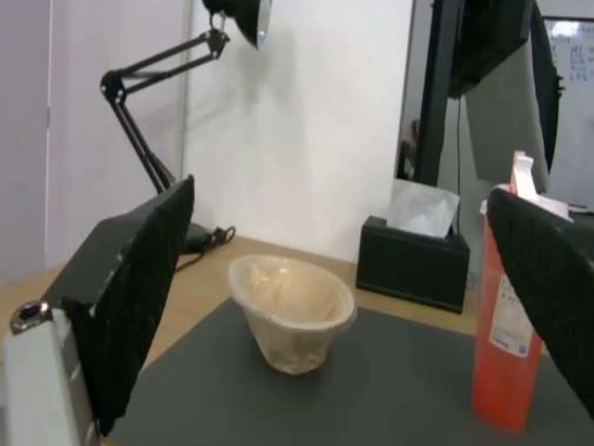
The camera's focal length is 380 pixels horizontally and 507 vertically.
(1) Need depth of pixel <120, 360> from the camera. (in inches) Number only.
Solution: 3.4
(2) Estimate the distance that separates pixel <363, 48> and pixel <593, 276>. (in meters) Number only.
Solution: 0.822
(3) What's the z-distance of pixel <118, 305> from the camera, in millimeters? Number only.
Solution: 85
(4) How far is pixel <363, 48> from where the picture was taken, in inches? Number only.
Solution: 33.3
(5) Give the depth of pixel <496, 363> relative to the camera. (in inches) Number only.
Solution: 15.7
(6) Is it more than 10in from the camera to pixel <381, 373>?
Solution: yes
